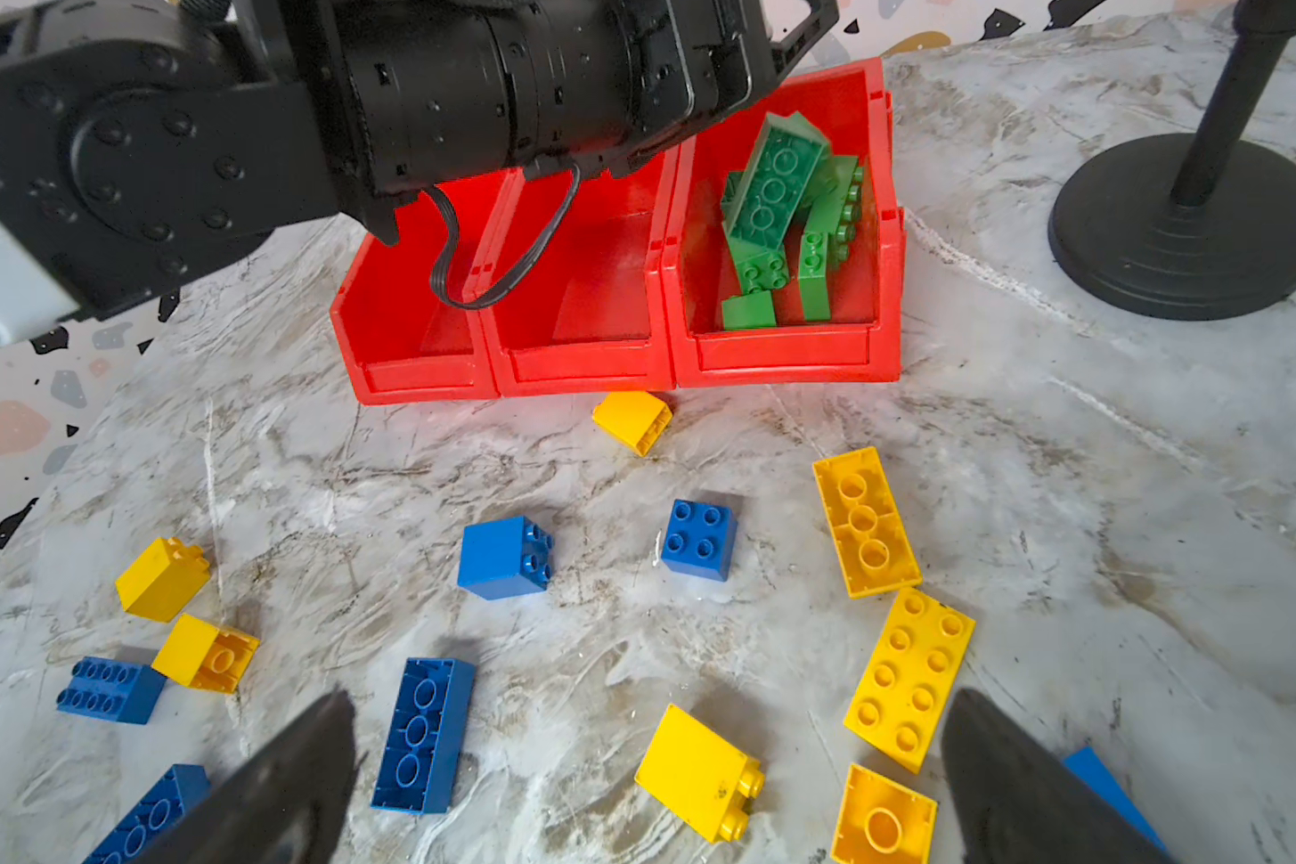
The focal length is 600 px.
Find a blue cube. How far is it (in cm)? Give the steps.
Pixel: (505, 549)
Endpoints: (460, 558), (550, 558)
Size in pixels = 550 − 460 = 90 px
Actual size ≈ 4.9 cm
Distance = focal length × actual size ÷ size in pixels = 600 × 4.9 ÷ 90 = 32.7 cm
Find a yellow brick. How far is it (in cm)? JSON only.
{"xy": [701, 775], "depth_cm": 24.3}
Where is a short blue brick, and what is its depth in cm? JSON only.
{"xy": [427, 727], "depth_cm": 30.2}
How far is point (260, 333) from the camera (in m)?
0.571
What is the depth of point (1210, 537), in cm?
25.1
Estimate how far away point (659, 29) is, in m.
0.214
